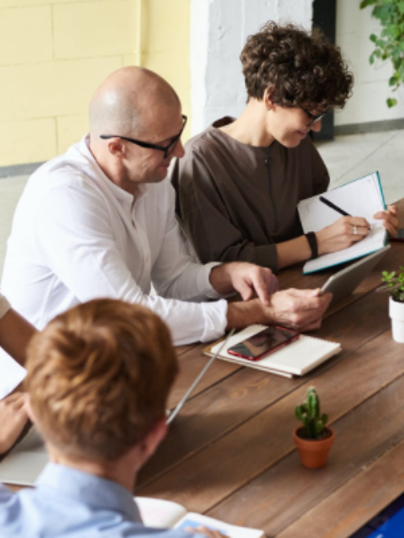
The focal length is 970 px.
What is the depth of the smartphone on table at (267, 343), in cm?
212.7
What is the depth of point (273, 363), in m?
2.08
